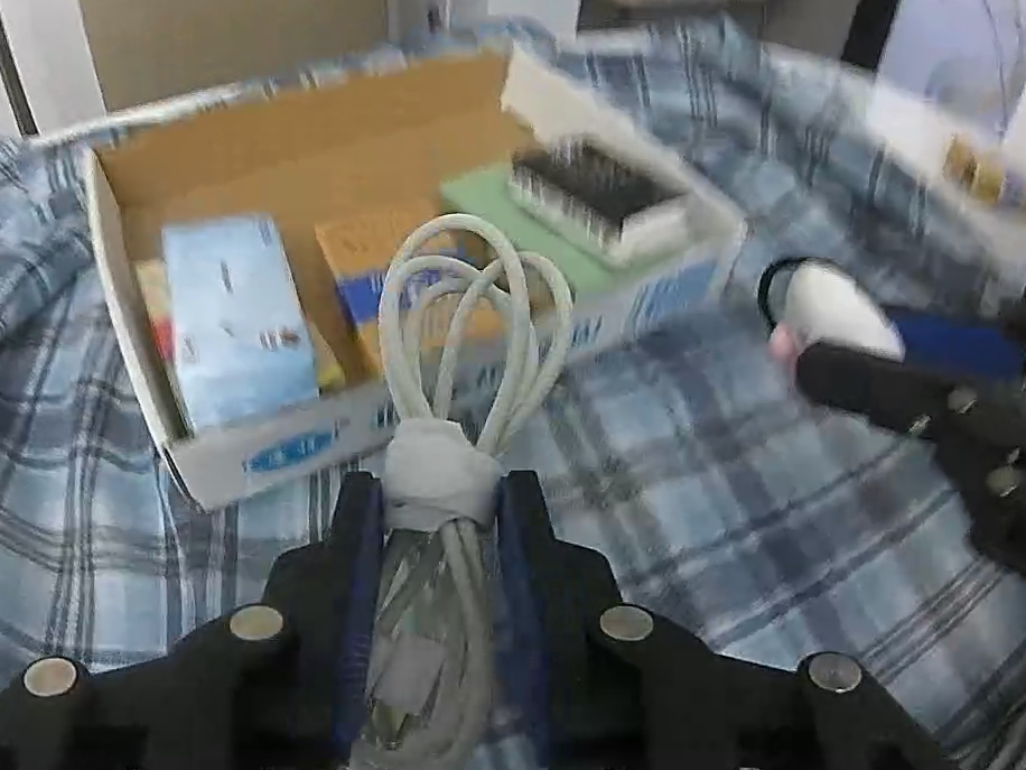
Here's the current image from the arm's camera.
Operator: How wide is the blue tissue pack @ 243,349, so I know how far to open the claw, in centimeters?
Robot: About 4.0 cm across.
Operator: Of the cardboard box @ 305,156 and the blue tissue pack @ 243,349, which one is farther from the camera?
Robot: the cardboard box
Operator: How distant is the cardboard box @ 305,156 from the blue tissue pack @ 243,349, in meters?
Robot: It's about 0.181 m.
